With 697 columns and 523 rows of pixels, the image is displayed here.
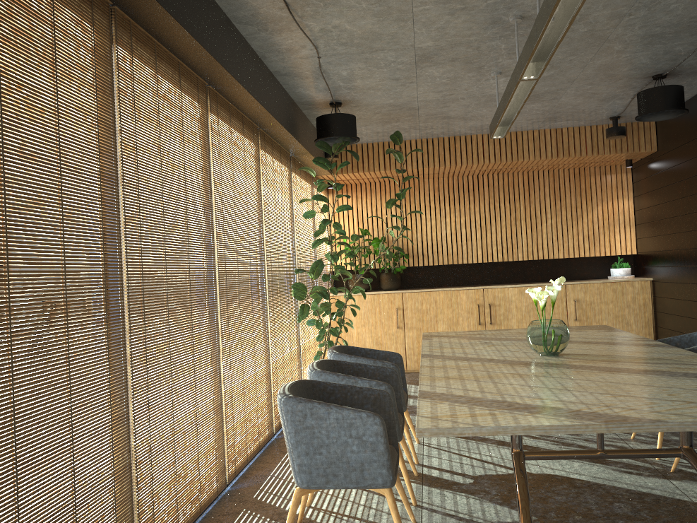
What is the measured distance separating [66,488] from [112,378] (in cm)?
60

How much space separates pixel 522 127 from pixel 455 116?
1.37 m

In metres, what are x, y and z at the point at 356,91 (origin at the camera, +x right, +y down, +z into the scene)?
(0.09, -1.80, 6.62)

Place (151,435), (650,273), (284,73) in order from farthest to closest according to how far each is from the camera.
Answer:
(650,273), (284,73), (151,435)

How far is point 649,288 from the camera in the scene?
30.4 feet

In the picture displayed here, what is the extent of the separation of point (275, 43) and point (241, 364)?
266 cm

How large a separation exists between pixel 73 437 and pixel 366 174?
716 centimetres

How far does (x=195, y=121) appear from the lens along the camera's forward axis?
4.49 metres

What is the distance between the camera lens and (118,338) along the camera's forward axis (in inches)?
126

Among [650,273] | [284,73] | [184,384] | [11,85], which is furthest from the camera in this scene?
[650,273]

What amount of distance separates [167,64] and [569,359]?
326 cm

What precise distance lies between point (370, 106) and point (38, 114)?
5.00 m

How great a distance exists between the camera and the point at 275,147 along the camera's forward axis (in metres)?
6.91

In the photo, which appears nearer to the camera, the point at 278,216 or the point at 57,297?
the point at 57,297

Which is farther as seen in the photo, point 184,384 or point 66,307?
point 184,384

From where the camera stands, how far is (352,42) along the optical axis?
5202 mm

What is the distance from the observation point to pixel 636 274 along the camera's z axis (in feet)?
32.6

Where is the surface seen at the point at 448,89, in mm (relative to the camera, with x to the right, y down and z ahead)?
(1078, -1848, 6719)

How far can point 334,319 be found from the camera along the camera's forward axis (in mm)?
8517

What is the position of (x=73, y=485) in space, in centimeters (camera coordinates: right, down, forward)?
(-120, 98, 274)

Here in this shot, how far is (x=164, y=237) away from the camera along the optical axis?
12.6 feet

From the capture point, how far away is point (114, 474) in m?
3.09
